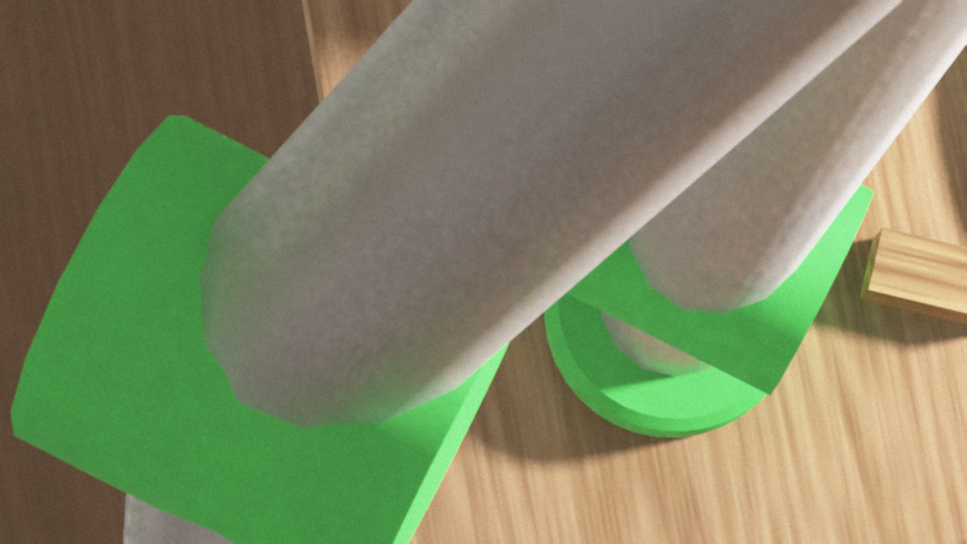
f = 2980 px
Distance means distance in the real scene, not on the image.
**Find the distance between the spot at <165, 390> and the spot at <830, 313>. Roughly is fine.**
Roughly 56 centimetres.

**The spot at <614, 360> further away than the spot at <165, 390>? Answer yes or no.**
Yes.

**Quick one: depth of the spot at <119, 504>? Roughly is fine.**
Roughly 173 centimetres.

